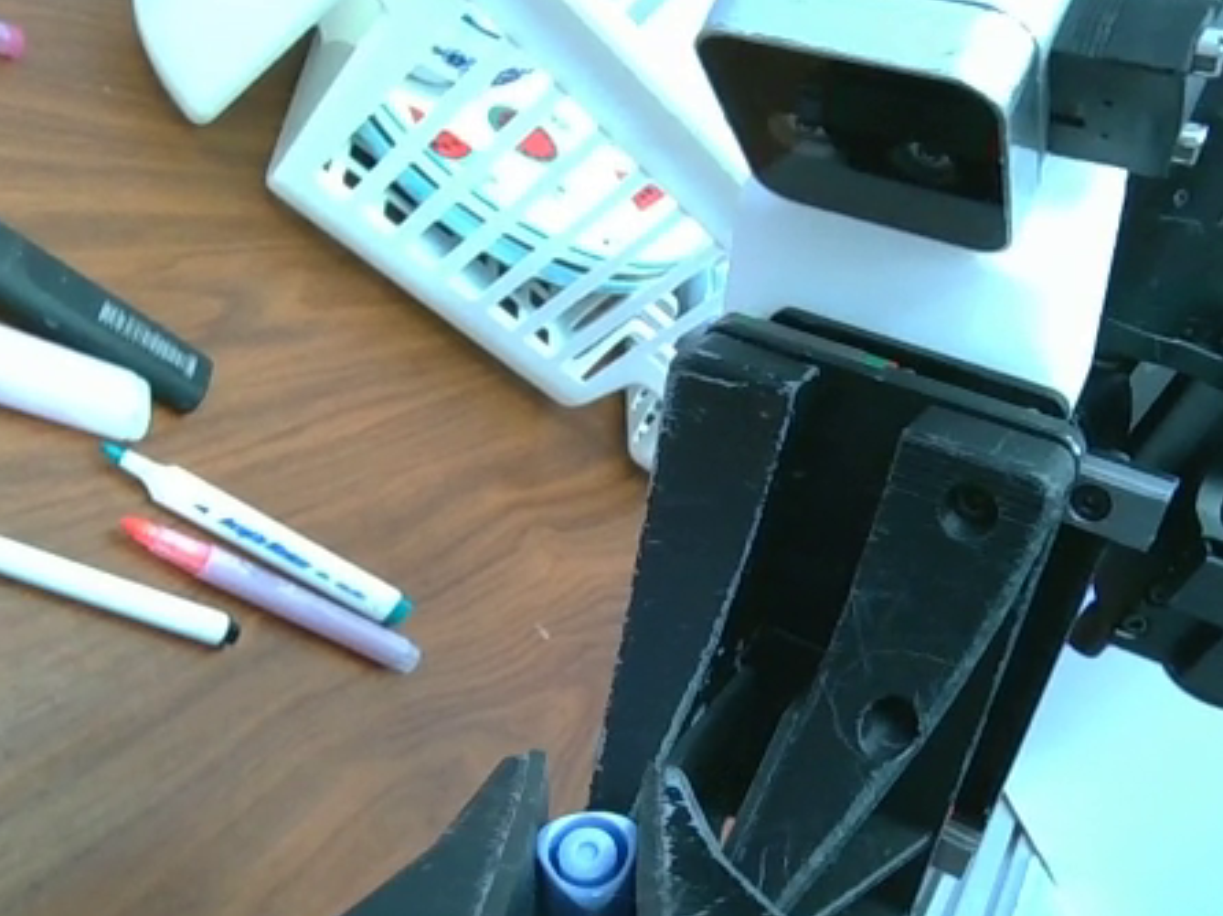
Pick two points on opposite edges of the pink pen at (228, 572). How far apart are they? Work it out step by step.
Real size ≈ 10.4 cm
Edge pixels: (121, 523), (417, 660)
Size in pixels = √((417 − 121)² + (660 − 523)²) = 326 px
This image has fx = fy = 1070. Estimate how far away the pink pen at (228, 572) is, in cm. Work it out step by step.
Distance from the camera = focal length × real size ÷ size in pixels = 1070 × 10.4 ÷ 326 = 34.1 cm
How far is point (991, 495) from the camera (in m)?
0.144
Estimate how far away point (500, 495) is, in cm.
46.6
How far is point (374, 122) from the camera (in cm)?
39.2
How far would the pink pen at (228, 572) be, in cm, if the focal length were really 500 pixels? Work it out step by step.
Distance from the camera = focal length × real size ÷ size in pixels = 500 × 10.4 ÷ 326 = 16.0 cm
